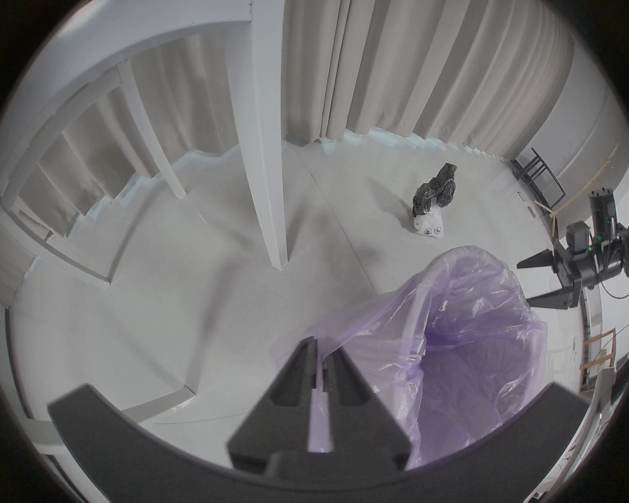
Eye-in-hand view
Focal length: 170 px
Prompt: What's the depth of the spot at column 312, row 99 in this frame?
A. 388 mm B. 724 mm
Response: A. 388 mm

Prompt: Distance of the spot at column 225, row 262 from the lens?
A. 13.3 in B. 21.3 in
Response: A. 13.3 in

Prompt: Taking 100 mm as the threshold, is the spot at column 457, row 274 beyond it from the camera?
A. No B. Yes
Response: B. Yes

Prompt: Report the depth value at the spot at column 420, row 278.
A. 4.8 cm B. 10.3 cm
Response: B. 10.3 cm

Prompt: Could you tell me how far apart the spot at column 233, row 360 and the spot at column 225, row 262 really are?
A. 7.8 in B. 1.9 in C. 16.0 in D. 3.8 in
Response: A. 7.8 in

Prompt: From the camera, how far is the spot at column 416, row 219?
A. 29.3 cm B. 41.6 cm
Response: B. 41.6 cm

